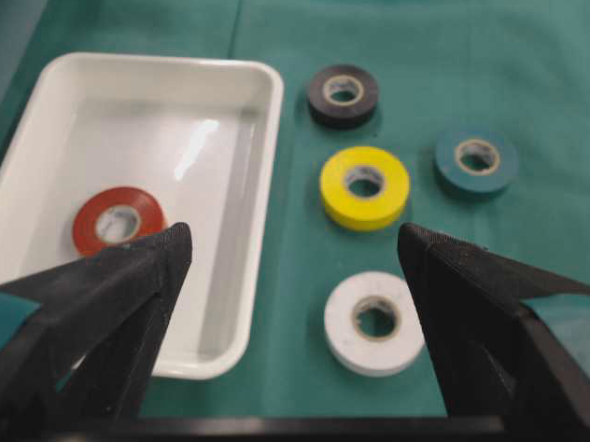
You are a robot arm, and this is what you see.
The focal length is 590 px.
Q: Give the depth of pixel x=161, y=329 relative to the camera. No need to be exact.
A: It's roughly 145 millimeters from the lens.
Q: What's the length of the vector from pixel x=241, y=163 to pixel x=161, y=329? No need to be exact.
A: Somewhere around 398 millimeters.
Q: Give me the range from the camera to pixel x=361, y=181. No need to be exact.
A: That's 522 millimeters.
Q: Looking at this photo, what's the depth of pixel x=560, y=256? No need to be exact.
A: 484 millimeters or so.
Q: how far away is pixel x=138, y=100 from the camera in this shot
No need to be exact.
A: Roughly 573 millimeters from the viewpoint.
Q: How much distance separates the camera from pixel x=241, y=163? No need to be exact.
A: Pixel x=241, y=163 sits about 535 millimeters away.
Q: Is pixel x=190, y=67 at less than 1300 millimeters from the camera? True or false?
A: true
